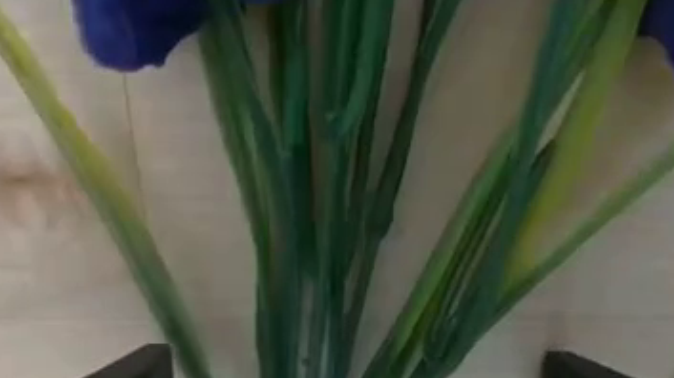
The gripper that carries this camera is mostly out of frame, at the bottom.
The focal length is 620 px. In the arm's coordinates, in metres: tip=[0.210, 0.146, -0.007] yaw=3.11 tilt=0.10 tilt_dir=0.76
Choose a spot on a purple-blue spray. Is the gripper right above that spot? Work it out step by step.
Purple-blue spray: at (340, 203)
Spot straight below the gripper: (362, 362)
Offset right in the image ~ -0.005 m
Offset up in the image ~ 0.030 m
Image right, in the arm's axes = (cos(yaw), sin(yaw)) = (cos(3.11), sin(3.11)) = (-1.000, 0.032)
Image up, in the arm's axes = (-sin(yaw), cos(yaw)) = (-0.032, -1.000)
Move = offset right * image right + offset up * image up = -0.005 * (-1.000, 0.032) + 0.030 * (-0.032, -1.000) = (0.004, -0.030) m
Goal = tip + move = (0.210, 0.146) + (0.004, -0.030) = (0.214, 0.116) m
Distance to move = sqrt(0.004**2 + (-0.030)**2) = 0.030 m
Lined up (within 0.02 m)? 0.030 >= 0.02, so no
